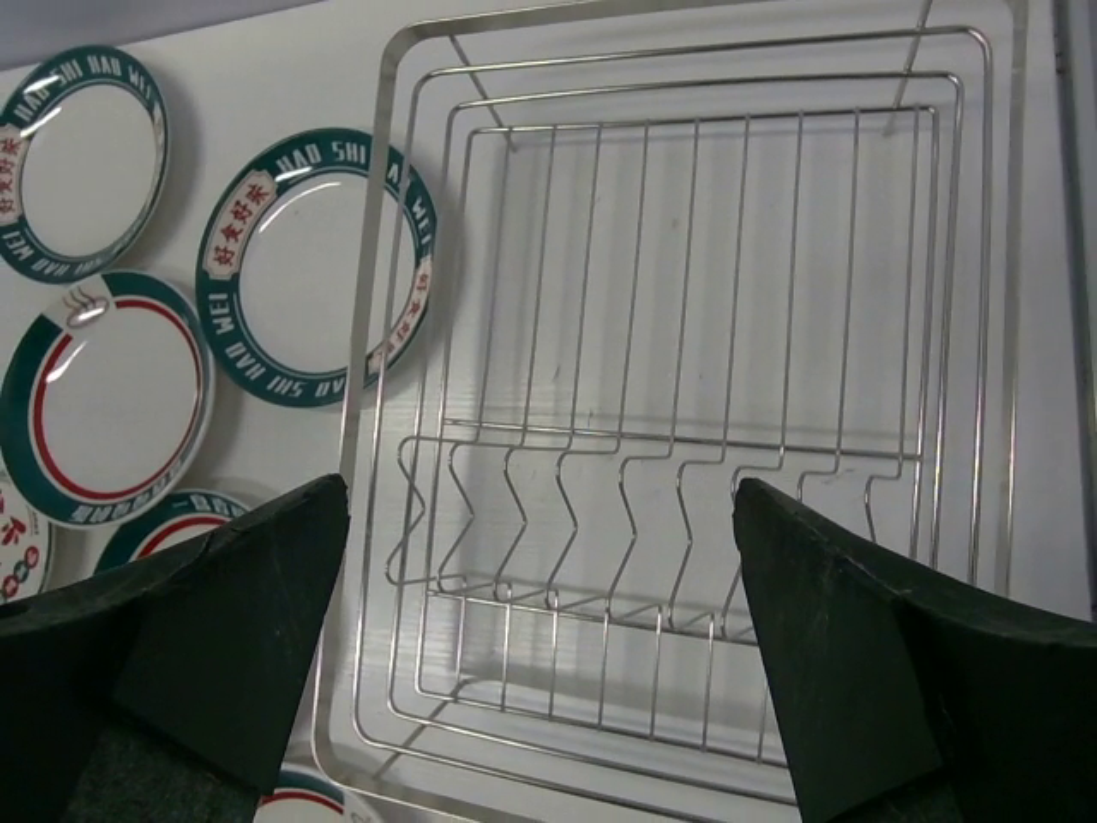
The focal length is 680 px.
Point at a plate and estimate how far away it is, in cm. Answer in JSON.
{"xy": [86, 119], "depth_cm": 56.2}
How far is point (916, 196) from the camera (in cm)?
37.4
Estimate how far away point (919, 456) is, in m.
0.359
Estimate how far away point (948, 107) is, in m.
0.372
